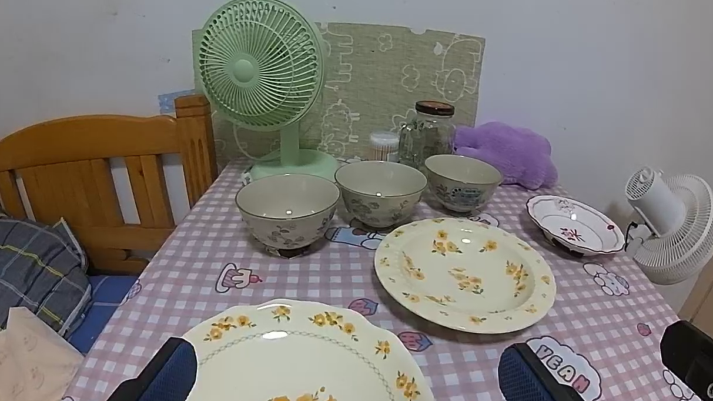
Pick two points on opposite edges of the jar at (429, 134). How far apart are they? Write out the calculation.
Actual span ≈ 10.1 cm
Endpoints: (399, 134), (455, 134)
Apparent span = 455 - 399 = 56 px
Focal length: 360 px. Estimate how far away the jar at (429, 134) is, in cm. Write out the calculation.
Depth = focal length × actual span / apparent span = 360 × 10.1 / 56 = 64.9 cm
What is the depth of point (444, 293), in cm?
37.8
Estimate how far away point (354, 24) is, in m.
0.606
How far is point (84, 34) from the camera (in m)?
0.576
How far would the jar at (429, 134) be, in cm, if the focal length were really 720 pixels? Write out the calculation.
Depth = focal length × actual span / apparent span = 720 × 10.1 / 56 = 129.9 cm
